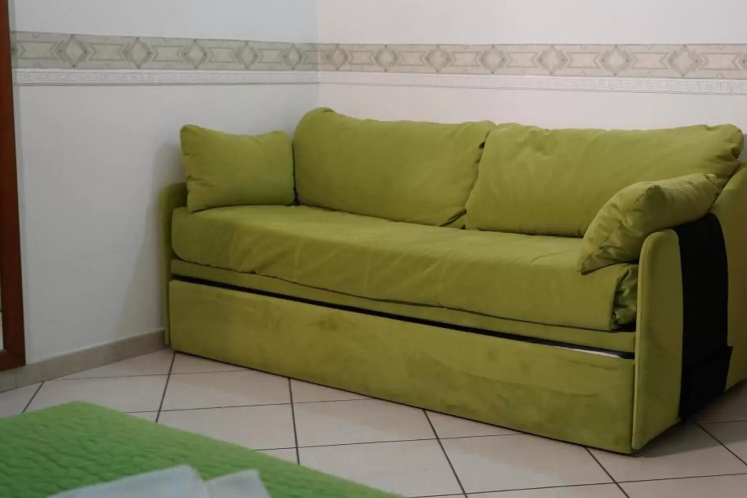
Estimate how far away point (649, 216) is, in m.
2.748
